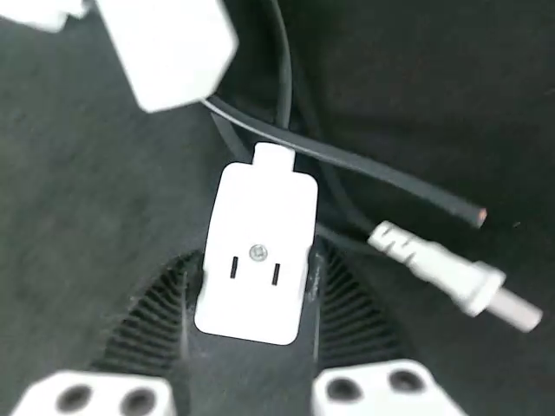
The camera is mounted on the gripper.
The loose white plug near (451, 273) sits 124 millimetres from the camera.
In camera coordinates, the white outlet socket near (257, 247) has a depth of 117 millimetres.
In this image, the depth of the surface at (98, 118) is roughly 130 millimetres.
Looking through the camera, the surface at (44, 325) is about 159 millimetres away.
The surface at (42, 329) has a depth from the camera of 160 millimetres.
The straight-line distance between the loose white plug near (451, 273) and the white outlet socket near (257, 247) is 62 millimetres.
Depth comparison of the surface at (29, 380) and the surface at (152, 115): the farther is the surface at (29, 380).
